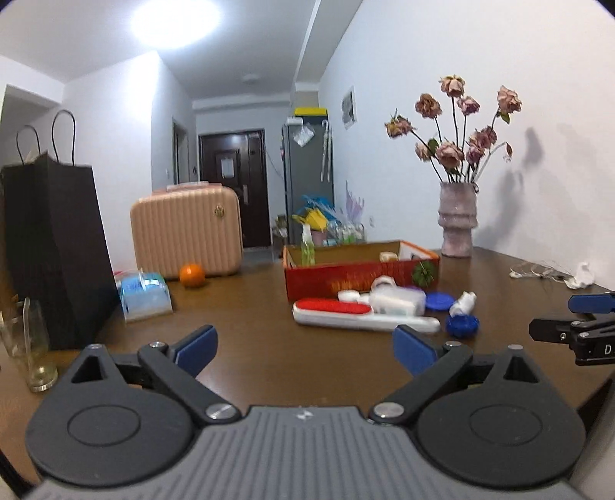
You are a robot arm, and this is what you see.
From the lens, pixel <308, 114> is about 317 cm away.
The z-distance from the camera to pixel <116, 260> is 261 cm.
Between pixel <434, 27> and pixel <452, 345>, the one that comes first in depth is pixel <452, 345>.
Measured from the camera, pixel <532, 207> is 68 cm away.
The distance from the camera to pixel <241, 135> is 460 cm.
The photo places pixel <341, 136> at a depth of 272 cm.
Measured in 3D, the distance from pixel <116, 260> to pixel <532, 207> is 337 cm.
